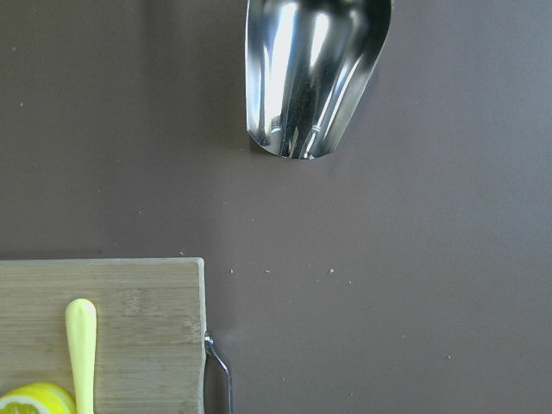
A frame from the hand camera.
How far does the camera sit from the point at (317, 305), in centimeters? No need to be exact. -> 32 centimeters
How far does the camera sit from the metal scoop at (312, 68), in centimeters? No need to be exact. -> 28 centimeters
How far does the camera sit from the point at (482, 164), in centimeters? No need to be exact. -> 31 centimeters
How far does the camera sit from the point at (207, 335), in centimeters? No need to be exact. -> 32 centimeters
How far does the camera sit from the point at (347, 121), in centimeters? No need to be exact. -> 29 centimeters
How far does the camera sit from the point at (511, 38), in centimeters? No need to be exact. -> 30 centimeters
